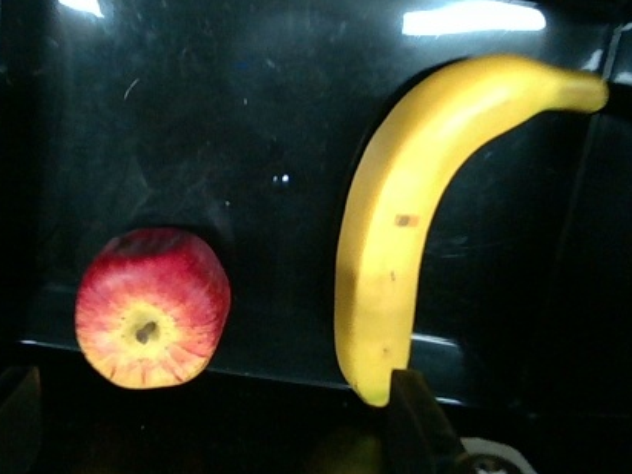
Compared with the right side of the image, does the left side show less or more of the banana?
less
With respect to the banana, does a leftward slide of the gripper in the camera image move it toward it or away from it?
away from it
